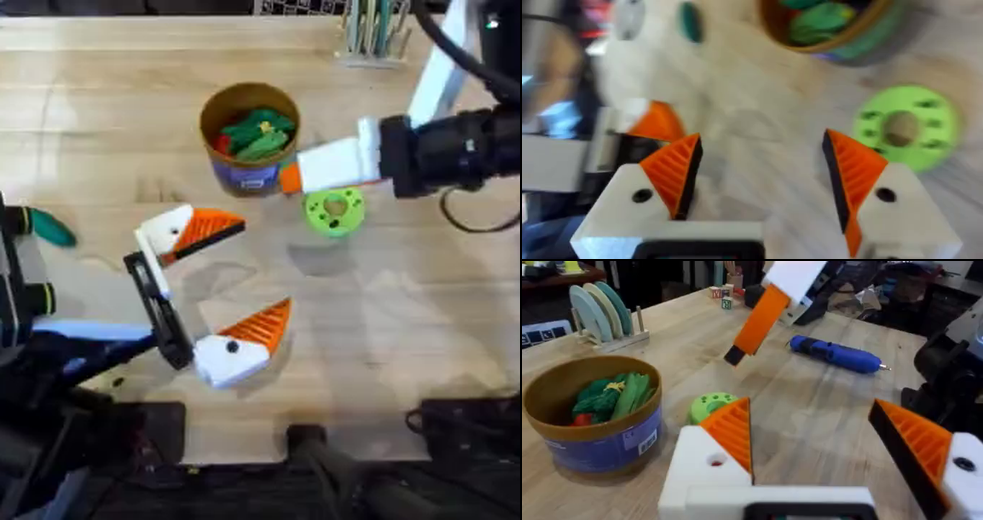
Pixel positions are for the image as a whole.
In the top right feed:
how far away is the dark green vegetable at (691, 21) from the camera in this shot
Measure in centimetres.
The camera is 49.0 cm from the dark green vegetable at (691, 21).

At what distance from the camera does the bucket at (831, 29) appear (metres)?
The bucket at (831, 29) sits about 0.231 m away.

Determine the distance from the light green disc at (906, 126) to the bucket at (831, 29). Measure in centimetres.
It comes to 12.7 cm.

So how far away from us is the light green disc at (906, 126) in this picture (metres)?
The depth is 0.268 m.

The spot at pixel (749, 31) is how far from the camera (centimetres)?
Around 41.8 cm.

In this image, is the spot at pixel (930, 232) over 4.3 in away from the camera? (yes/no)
No.

